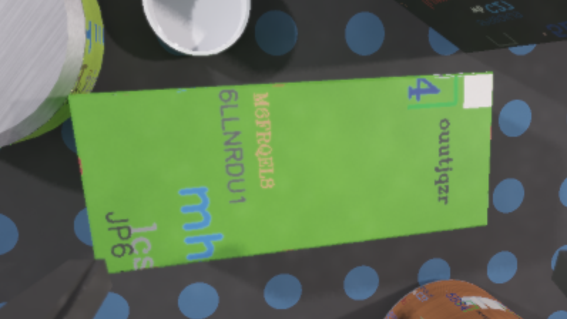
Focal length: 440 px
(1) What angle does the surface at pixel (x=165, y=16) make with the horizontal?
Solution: approximately 1 deg
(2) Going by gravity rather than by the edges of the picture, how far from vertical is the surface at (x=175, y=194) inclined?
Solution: approximately 90 deg
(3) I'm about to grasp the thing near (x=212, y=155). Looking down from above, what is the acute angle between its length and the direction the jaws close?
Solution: approximately 2 deg
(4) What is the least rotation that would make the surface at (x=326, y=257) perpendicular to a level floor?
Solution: approximately 90 deg
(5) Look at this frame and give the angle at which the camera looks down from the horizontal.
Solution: approximately 77 deg
